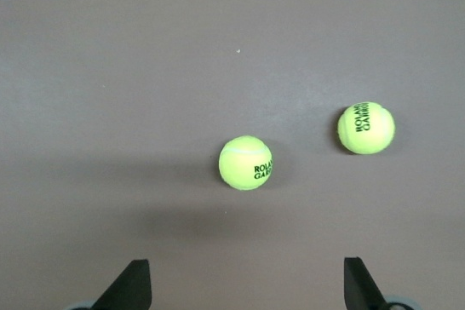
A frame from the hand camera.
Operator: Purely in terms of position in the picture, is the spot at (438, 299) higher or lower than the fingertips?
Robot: lower
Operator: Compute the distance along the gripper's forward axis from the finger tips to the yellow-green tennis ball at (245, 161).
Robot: around 22.7 centimetres
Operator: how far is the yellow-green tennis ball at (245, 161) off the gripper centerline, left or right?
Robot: left by 1.5 centimetres
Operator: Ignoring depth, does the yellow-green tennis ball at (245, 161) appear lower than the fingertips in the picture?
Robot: no
